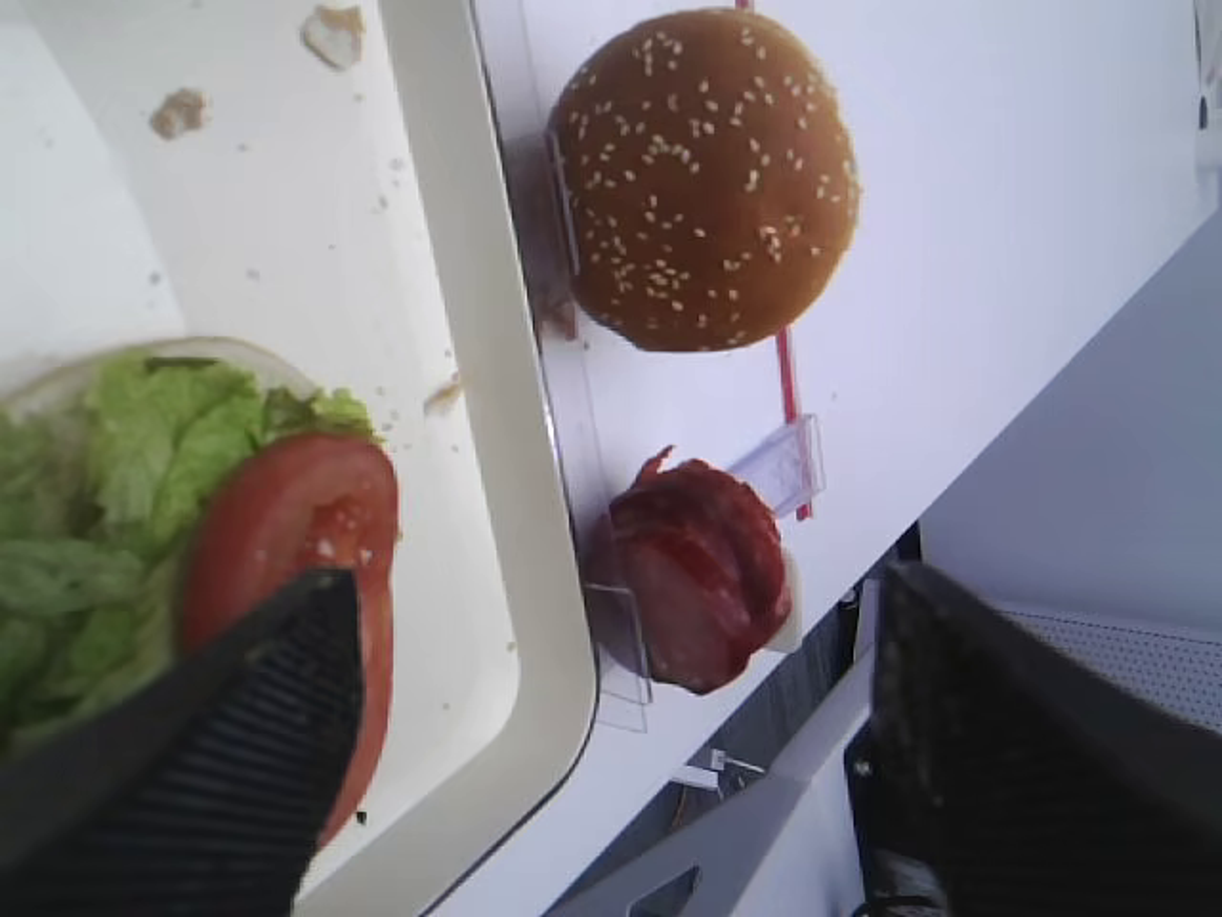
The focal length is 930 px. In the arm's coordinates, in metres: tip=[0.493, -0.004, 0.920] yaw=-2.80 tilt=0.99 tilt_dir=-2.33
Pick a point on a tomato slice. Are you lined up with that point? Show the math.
Tomato slice: at (312, 505)
Where the gripper would land if it went straight down: (234, 572)
Error right in the image ≈ 0.019 m
Error up in the image ≈ 0.011 m
Image right, in the arm's axes = (cos(yaw), sin(yaw)) = (cos(-2.80), sin(-2.80)) = (-0.942, -0.335)
Image up, in the arm's axes = (-sin(yaw), cos(yaw)) = (0.335, -0.942)
Move = error right × image right + error up × image up = 0.019 × (-0.942, -0.335) + 0.011 × (0.335, -0.942) = (-0.014, -0.017) m
Goal = tip + move = (0.493, -0.004) + (-0.014, -0.017) = (0.479, -0.021) m
Length of the move = √((-0.014)² + (-0.017)²) = 0.022 m
Lined up (within 0.02 m)? 0.022 ≥ 0.02, so no
